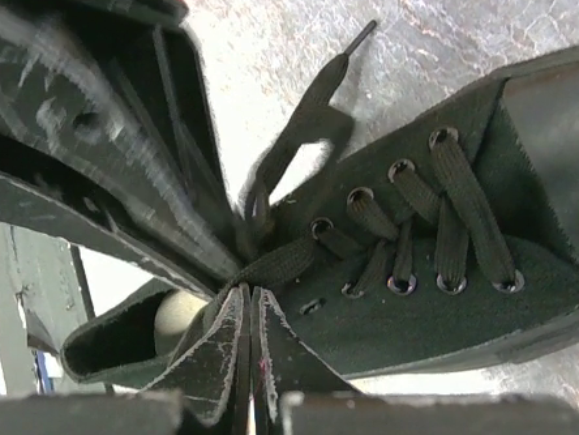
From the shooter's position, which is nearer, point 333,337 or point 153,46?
point 153,46

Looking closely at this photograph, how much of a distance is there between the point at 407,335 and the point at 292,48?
14.6cm

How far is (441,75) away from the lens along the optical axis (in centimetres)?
20.8

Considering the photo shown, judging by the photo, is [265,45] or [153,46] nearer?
[153,46]

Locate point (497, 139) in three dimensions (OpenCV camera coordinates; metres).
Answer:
(0.060, -0.023, 0.152)

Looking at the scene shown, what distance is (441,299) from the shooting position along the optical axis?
16.8 cm

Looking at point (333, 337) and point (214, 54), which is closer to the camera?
point (333, 337)

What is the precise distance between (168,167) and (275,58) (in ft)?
0.486

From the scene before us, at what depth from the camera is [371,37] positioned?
0.225m

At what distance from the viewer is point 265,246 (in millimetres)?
170

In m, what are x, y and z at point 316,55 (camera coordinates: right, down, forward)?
(0.012, -0.075, 0.240)

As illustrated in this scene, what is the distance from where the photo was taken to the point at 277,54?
0.252 metres

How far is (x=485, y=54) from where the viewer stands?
0.654 feet

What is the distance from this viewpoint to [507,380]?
190 millimetres

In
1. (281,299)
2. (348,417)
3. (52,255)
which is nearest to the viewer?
(348,417)

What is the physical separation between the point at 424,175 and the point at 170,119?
0.264 feet

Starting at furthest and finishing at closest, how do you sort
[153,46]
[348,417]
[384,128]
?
[384,128] > [153,46] > [348,417]

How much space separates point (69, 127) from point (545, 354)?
15.6 cm

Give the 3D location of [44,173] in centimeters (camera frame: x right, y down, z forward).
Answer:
(-5.6, -1.0, 11.4)

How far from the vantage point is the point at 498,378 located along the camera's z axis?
19.1 cm

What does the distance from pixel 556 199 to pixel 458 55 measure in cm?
8.6

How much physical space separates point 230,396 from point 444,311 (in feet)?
0.365

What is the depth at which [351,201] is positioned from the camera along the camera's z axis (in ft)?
0.574
